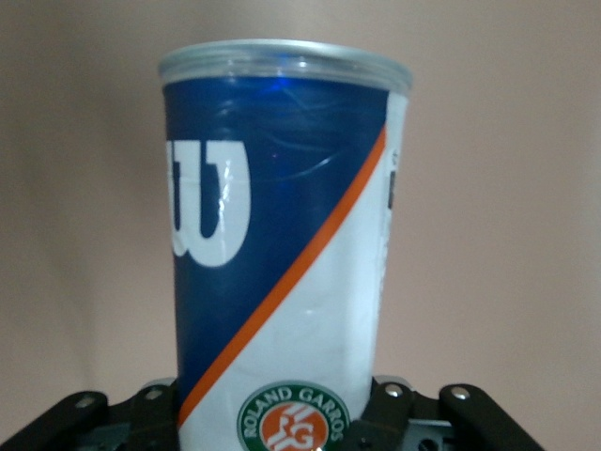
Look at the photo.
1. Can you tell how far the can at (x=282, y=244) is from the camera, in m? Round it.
I'd estimate 0.10 m.
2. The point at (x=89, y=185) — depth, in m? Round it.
Approximately 0.25 m.
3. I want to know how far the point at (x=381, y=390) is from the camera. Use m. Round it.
0.12 m.
